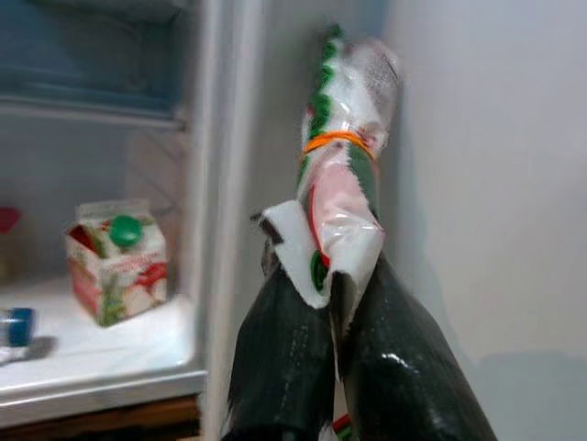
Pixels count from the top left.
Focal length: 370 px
> From the image, estimate how long the blue cap at pixel (21, 317) really is.
31 mm.
